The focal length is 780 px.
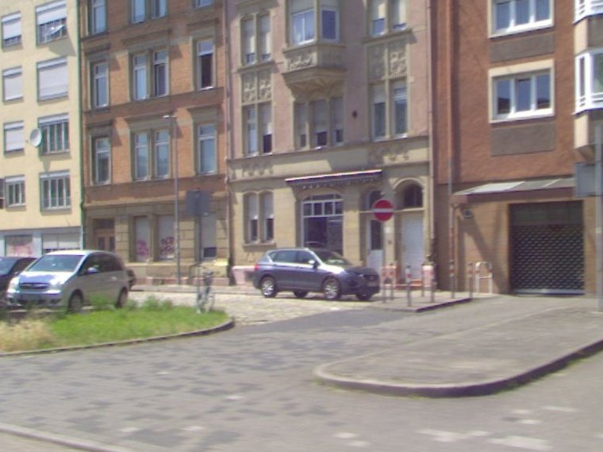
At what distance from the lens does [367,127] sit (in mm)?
28562

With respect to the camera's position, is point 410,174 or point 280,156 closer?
point 410,174

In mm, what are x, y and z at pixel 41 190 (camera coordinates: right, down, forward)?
(-13440, -1713, 40742)

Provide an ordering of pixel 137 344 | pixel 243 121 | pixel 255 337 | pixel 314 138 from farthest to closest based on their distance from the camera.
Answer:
1. pixel 243 121
2. pixel 314 138
3. pixel 255 337
4. pixel 137 344

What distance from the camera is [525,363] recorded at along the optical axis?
9762 millimetres

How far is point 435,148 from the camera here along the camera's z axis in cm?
2666

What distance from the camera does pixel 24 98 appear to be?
41.6m

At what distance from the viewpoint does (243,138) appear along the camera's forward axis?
32832 mm

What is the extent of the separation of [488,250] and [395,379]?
17677 millimetres

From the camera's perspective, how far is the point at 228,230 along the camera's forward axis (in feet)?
109

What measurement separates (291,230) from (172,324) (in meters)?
15.1

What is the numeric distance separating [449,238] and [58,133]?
22813 millimetres

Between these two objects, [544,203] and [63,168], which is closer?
[544,203]

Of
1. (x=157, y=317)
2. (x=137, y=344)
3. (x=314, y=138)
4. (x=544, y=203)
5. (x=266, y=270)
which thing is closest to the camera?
(x=137, y=344)

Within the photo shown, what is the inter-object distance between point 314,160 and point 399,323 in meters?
14.3

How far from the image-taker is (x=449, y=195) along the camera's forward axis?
2635cm

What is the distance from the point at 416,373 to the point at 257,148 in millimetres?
23845

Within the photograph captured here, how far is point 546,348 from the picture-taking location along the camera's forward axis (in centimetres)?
1092

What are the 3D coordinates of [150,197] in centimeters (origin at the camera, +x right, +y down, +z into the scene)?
(-694, -122, 3607)

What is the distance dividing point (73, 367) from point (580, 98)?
18.1m

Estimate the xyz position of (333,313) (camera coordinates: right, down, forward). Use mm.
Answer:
(837, 2189, 20150)

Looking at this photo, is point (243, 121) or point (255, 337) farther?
point (243, 121)

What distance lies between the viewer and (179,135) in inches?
1378
